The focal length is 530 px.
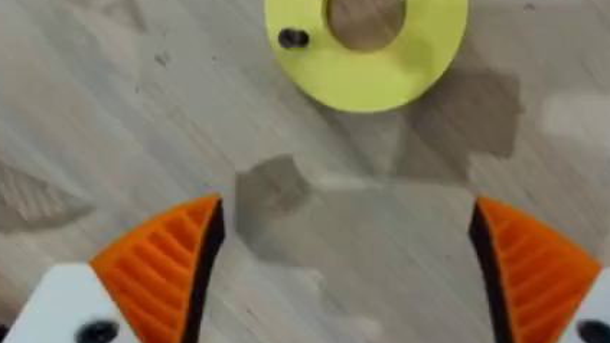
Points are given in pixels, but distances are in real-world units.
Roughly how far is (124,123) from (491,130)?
0.187 metres

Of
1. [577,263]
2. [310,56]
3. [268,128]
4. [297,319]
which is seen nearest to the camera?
[577,263]

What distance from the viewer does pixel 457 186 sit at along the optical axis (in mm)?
259

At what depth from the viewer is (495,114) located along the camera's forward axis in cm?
24.7

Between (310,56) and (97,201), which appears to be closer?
(310,56)

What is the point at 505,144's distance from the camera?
25.0 cm

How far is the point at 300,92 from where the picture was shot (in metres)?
0.263

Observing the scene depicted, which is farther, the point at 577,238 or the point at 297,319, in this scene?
the point at 297,319

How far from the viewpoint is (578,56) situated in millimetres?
235

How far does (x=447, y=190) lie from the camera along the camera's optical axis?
260 millimetres

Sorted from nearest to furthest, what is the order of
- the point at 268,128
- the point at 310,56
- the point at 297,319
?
the point at 310,56
the point at 268,128
the point at 297,319

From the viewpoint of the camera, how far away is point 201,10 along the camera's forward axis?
0.263m

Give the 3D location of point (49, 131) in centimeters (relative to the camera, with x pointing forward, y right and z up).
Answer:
(29.5, -13.8, 2.1)

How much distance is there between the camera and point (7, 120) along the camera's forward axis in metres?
0.298

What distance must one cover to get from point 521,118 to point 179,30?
17.1cm

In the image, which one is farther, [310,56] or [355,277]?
[355,277]

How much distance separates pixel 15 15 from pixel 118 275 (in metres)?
0.183

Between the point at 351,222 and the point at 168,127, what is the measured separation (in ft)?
0.354

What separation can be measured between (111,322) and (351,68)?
14.8 centimetres

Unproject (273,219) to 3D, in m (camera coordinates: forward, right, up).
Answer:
(0.282, -0.017, -0.026)

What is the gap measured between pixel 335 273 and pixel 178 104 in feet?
0.397

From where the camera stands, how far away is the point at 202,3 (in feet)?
0.861

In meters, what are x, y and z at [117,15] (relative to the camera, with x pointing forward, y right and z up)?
(0.272, -0.093, 0.078)
